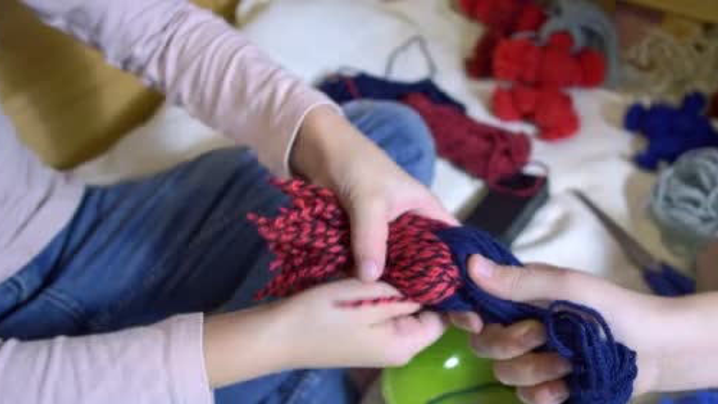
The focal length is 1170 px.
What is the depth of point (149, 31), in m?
0.891
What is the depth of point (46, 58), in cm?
110.4
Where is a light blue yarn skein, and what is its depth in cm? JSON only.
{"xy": [708, 199], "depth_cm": 104.3}
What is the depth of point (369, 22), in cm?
126.5
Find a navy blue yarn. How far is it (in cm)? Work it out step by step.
Location: (563, 329)
Edges: (439, 231), (626, 401)
Size in pixels = √((626 - 439)² + (401 - 231)²) = 253 px
Actual size ≈ 16.1 cm
Distance from the camera = focal length · actual size / size in pixels = 1170 · 16.1 / 253 = 74.5 cm
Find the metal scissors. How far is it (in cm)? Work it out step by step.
Location: (643, 257)
Edges: (573, 191), (689, 293)
Size in pixels = √((689 - 573)² + (293 - 191)²) = 154 px
Actual size ≈ 13.3 cm
Distance from the camera = focal length · actual size / size in pixels = 1170 · 13.3 / 154 = 101.0 cm
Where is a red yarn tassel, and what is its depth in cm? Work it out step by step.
Location: (330, 256)
Edges: (247, 217), (459, 273)
Size in pixels = √((459 - 247)² + (273 - 217)²) = 219 px
Actual size ≈ 14.6 cm
Distance from the camera = focal length · actual size / size in pixels = 1170 · 14.6 / 219 = 78.0 cm
